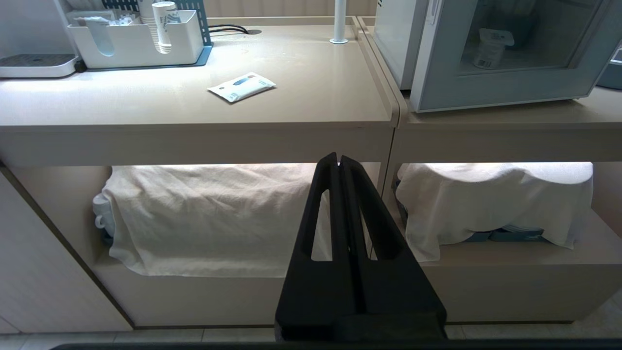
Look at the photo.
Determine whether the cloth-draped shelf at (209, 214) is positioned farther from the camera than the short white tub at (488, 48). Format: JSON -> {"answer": true}
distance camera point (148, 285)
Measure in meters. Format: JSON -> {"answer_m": 0.961}
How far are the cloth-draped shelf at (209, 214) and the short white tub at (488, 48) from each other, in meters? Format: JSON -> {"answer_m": 0.802}
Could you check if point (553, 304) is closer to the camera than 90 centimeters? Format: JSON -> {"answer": false}
